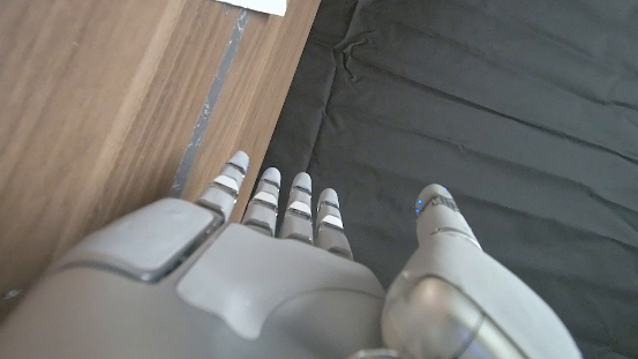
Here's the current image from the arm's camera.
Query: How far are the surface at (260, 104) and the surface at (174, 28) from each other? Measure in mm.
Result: ~201 millimetres
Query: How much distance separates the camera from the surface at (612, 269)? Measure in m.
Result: About 0.504 metres.
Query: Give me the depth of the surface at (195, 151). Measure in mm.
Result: Looks like 224 millimetres.
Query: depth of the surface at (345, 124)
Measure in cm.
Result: About 49.6 centimetres.
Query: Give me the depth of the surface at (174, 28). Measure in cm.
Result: Around 15.4 centimetres.
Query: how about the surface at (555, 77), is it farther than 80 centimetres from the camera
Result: No
